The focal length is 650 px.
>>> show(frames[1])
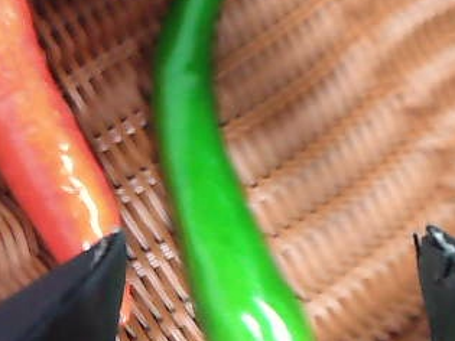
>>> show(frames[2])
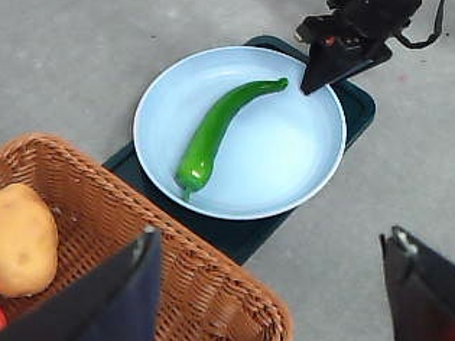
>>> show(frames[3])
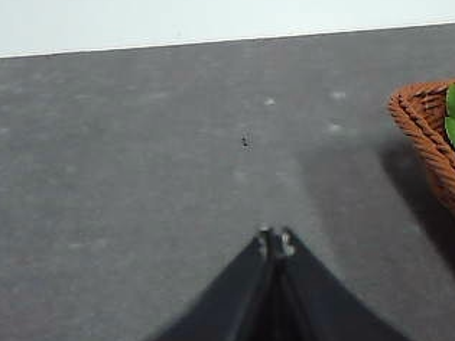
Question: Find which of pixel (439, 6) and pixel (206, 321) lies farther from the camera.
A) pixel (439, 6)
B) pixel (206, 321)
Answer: A

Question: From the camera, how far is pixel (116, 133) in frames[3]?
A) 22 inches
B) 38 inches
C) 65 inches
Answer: A

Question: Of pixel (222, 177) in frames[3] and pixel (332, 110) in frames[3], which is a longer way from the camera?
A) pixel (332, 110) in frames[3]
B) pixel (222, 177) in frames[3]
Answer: A

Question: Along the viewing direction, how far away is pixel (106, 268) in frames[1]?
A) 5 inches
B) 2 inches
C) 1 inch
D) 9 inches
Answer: A

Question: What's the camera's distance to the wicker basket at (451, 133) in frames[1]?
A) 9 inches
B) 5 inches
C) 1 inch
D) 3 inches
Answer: A

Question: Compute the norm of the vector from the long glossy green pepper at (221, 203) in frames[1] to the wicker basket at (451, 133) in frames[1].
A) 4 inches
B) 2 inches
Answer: A

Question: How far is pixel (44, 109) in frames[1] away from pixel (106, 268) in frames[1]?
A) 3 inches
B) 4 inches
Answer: B

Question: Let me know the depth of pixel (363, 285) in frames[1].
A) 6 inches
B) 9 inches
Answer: B

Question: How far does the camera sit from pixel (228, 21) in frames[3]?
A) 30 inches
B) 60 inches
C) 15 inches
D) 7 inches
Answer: A

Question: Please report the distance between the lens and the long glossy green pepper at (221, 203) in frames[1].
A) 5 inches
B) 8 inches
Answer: B

